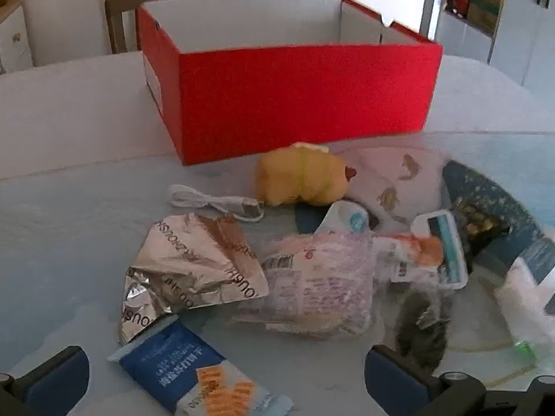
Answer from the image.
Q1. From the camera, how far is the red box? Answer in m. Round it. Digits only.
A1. 0.34

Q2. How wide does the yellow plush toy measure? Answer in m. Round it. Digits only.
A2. 0.05

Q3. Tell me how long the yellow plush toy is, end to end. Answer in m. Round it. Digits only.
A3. 0.07

